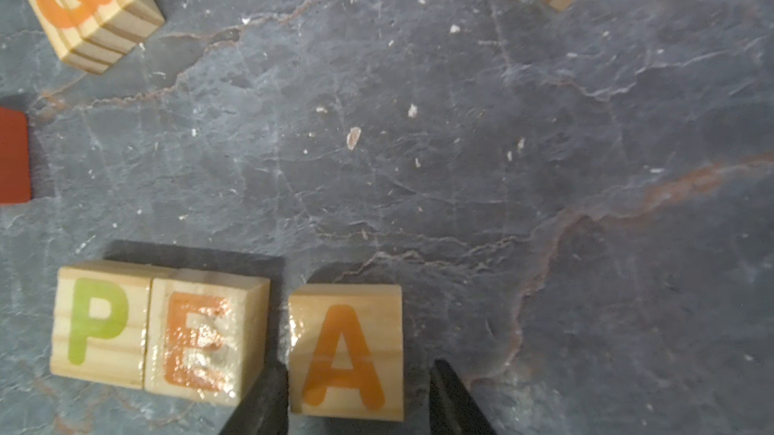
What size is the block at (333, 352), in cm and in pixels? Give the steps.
True size ≈ 3.0 cm
Endpoints: (290, 353), (402, 352)
Apparent size = √((402 − 290)² + (353 − 352)²) = 112 px
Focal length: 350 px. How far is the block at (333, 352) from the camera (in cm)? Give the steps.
Depth = focal length × true size / apparent size = 350 × 3.0 / 112 = 9.4 cm
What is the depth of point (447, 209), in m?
0.104
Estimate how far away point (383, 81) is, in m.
0.107
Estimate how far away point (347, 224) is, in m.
0.107
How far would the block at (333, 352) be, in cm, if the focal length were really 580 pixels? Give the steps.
Depth = focal length × true size / apparent size = 580 × 3.0 / 112 = 15.5 cm
